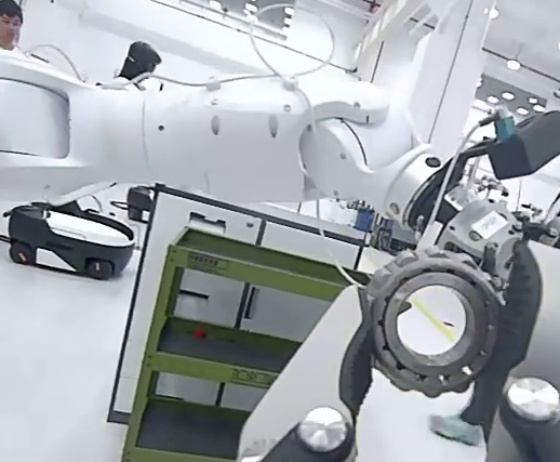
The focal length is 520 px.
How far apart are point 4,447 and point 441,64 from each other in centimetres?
481.4

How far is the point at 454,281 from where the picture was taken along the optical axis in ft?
0.388

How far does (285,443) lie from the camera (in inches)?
3.30

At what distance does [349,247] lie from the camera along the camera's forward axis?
70.88 inches

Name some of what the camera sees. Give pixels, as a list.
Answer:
- toothed metal bearing ring (432,328)

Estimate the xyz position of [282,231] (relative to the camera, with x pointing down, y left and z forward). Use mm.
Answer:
(3, -4, 1807)

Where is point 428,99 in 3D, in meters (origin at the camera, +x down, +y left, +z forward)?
(-1.344, -1.459, 5.216)

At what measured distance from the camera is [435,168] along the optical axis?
17.56 inches

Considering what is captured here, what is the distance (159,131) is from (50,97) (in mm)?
87

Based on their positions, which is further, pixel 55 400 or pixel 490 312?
pixel 55 400

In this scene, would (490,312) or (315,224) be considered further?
(315,224)

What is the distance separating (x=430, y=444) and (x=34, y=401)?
5.000 feet

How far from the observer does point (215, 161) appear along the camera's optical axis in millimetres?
499

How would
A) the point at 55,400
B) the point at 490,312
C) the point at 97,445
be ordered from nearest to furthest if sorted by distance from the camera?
1. the point at 490,312
2. the point at 97,445
3. the point at 55,400

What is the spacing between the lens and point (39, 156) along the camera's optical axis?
49.0cm

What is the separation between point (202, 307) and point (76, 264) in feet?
5.822

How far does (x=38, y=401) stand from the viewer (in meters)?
1.980

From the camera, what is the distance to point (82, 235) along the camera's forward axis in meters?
3.359
